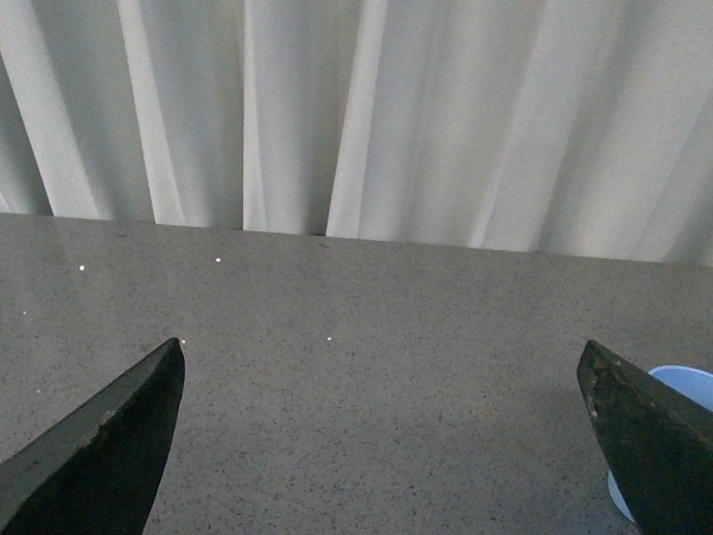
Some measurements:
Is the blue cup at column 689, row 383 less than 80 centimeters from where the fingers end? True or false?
true
